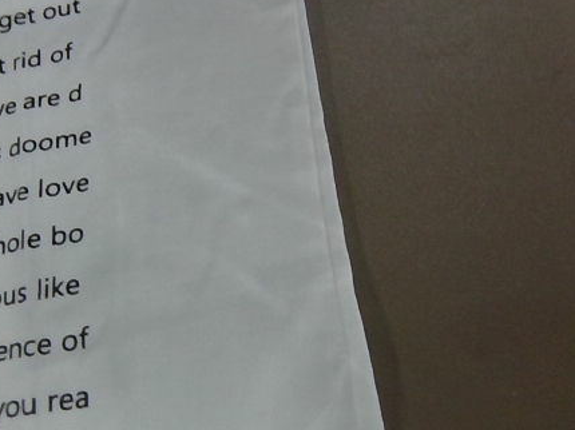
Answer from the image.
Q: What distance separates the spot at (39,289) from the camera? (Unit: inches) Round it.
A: 10 in
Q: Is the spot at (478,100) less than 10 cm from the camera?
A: No
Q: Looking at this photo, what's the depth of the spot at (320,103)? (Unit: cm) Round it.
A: 26 cm
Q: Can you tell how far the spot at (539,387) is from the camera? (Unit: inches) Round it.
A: 8 in
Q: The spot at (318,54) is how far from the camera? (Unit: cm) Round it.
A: 27 cm
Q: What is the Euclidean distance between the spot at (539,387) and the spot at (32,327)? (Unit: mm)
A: 191 mm
